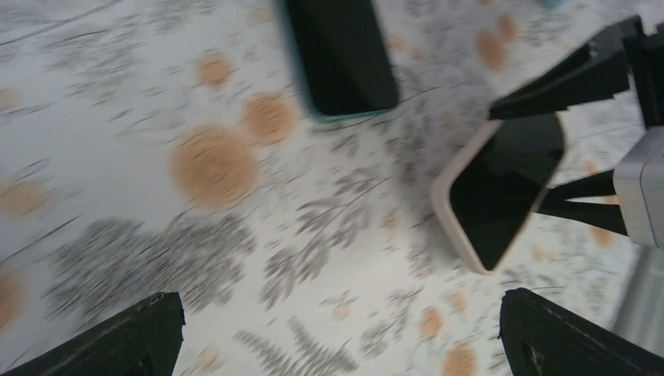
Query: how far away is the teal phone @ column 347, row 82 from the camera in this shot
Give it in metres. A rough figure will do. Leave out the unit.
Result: 0.21
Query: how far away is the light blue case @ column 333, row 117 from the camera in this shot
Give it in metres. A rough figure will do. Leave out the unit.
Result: 0.20
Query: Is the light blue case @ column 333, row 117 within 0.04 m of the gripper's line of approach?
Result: Yes.
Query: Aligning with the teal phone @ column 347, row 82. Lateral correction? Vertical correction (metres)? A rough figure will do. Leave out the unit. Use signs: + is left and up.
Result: 0.00, 0.04
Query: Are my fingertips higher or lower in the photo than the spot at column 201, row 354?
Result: Higher.
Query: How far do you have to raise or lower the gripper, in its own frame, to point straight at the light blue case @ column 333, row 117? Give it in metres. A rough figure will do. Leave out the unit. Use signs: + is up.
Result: 0.02
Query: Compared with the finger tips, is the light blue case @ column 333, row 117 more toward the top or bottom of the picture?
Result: Top.
